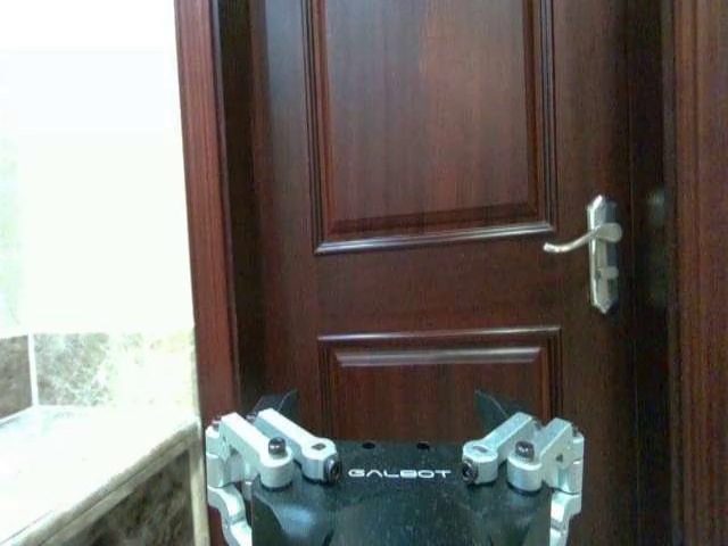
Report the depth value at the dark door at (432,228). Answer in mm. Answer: It's roughly 673 mm from the lens.
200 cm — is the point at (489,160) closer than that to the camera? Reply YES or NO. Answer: YES
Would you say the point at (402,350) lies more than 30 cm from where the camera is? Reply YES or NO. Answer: YES
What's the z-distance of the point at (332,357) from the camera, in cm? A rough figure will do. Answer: Around 72 cm.
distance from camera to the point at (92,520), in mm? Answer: Somewhere near 443 mm.
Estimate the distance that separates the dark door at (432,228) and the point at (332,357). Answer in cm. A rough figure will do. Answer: roughly 27 cm
